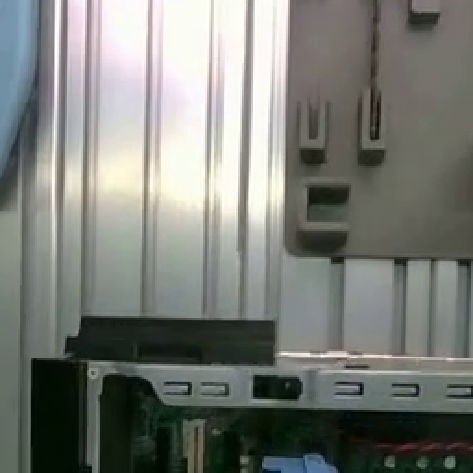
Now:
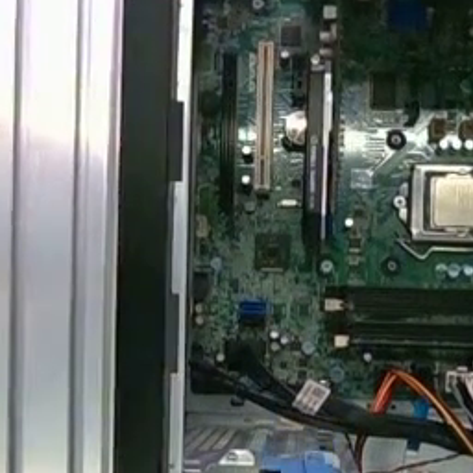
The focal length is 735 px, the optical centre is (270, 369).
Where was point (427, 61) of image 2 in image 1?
[355, 432]
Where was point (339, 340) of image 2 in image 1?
out of view
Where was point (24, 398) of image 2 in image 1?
out of view
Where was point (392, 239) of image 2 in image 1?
out of view
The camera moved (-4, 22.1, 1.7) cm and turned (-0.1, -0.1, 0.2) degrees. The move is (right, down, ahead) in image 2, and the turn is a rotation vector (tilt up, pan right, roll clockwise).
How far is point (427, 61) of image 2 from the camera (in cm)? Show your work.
In image 1: (355, 432)
Lens distortion: small
Without the rotation = (355, 432) rotated by (0.1, 0.1, -0.2) degrees = (357, 430)
Disparity in y = 430 - 61 = 369 px
Pixels from centre = 430 - 369 = 61 px
Depth = (focal length × move down - pixels from centre × move ahead) / disparity = (735 × 22.1 - 61 × 1.7) / 369 = (16243.5 - 103.7) / 369 = 16139.8 / 369 = 43.7 cm
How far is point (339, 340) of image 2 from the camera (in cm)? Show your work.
In image 1: out of view, so can't triangulate
Depth ≈ 42.3 cm
